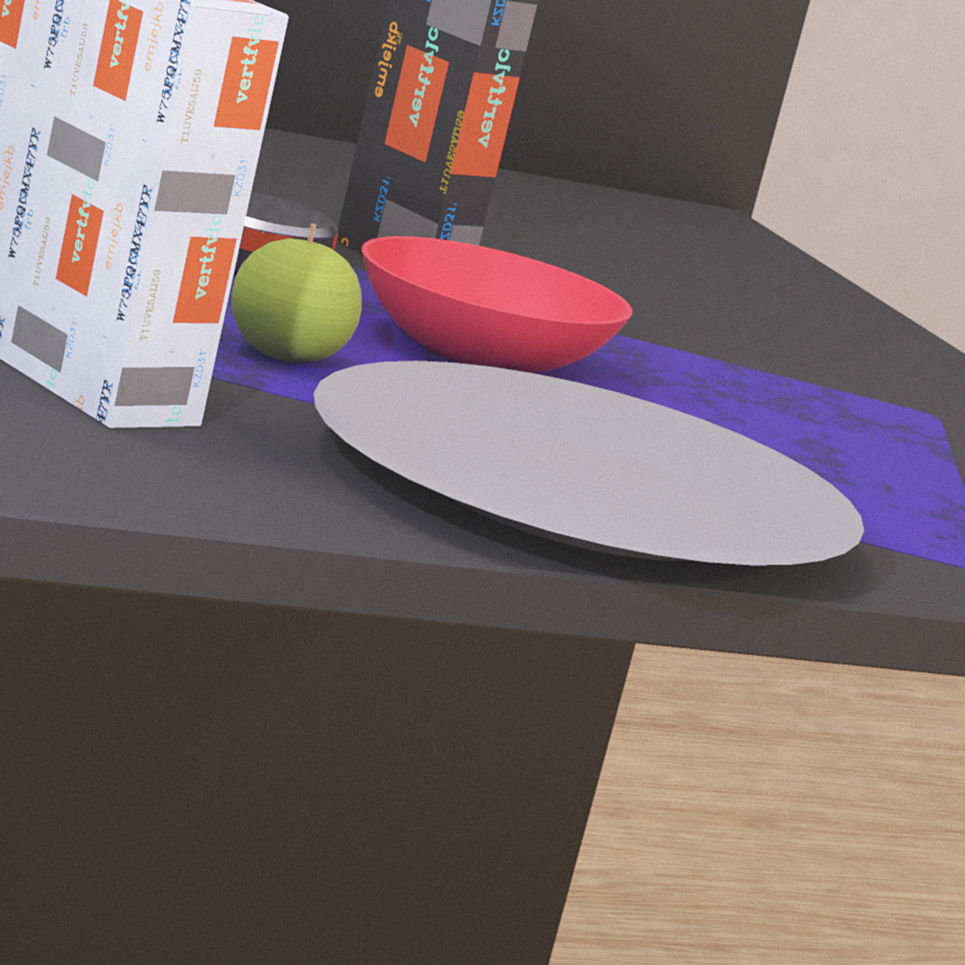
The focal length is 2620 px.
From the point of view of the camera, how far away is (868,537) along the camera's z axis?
1.303 meters

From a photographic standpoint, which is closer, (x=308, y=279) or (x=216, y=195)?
(x=216, y=195)

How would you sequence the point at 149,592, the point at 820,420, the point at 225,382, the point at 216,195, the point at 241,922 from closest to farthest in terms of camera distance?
the point at 149,592 → the point at 216,195 → the point at 225,382 → the point at 820,420 → the point at 241,922

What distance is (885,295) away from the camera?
16.660 feet

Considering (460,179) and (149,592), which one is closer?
(149,592)

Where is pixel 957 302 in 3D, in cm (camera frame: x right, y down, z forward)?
(92.3, -35.0, 509.0)

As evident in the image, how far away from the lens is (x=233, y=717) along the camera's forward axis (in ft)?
7.059

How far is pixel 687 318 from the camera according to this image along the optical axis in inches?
66.65

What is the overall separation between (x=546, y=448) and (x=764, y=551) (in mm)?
152

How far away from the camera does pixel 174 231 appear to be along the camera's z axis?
3.813ft

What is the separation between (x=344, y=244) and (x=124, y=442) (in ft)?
1.676

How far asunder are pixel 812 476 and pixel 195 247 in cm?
33.9

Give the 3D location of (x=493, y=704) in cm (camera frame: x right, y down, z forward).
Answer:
(0.9, 18.9, 222.7)

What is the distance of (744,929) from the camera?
2.792 meters

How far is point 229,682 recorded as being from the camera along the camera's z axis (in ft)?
7.018

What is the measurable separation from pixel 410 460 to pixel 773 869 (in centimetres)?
183.6

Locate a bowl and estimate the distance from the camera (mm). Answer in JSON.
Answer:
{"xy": [496, 289], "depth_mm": 1528}

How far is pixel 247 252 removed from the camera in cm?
150.3
